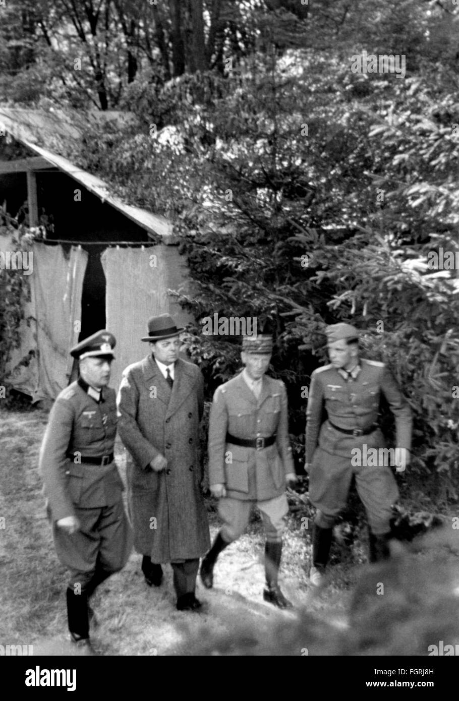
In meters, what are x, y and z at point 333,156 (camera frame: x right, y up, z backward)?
(0.88, 1.65, -6.17)

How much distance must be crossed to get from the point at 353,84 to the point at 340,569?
429 cm

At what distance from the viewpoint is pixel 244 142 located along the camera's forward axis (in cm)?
639

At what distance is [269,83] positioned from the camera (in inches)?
251

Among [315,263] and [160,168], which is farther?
[160,168]

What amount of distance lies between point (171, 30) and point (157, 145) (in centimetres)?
803

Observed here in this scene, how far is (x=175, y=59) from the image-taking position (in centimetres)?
1450

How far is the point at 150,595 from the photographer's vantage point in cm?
502

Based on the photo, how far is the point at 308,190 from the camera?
618cm

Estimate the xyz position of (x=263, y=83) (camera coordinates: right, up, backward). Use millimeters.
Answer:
(296, 2352, -6410)

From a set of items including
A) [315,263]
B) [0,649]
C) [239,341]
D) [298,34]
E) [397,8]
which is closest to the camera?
[0,649]

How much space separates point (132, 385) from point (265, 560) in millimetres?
1461

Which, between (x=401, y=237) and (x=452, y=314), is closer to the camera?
(x=452, y=314)

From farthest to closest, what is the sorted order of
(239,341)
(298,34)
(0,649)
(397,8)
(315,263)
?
(298,34)
(397,8)
(239,341)
(315,263)
(0,649)

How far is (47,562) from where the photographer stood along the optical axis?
5617 mm

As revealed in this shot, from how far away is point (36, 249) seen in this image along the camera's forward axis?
10.1m

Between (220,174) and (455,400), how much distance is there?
306 cm

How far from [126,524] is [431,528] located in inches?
83.5

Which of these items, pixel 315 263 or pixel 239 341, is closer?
pixel 315 263

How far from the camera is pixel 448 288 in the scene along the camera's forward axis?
14.6 feet

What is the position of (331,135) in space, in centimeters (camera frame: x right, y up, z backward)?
(84, 177, -600)

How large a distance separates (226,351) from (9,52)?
13284mm

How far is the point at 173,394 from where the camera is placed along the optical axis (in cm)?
477
